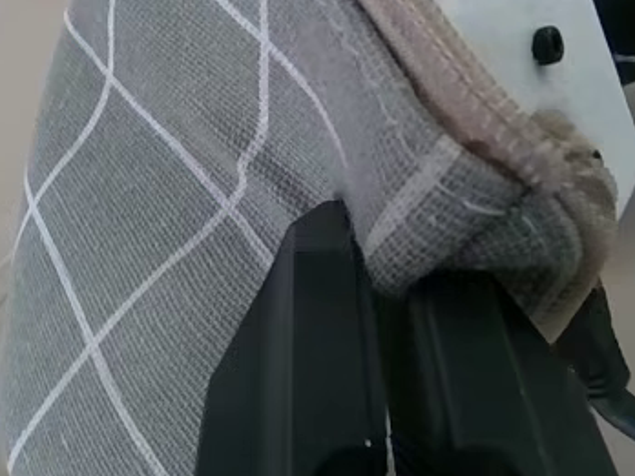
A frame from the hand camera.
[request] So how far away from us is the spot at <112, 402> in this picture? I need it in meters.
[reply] 0.126 m
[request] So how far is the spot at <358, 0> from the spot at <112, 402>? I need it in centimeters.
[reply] 8.2 cm
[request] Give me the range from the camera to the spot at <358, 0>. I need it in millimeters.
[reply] 79 mm
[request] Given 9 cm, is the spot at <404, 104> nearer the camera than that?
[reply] yes
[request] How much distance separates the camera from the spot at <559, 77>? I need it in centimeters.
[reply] 11.3 cm
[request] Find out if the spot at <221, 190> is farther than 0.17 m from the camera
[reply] no
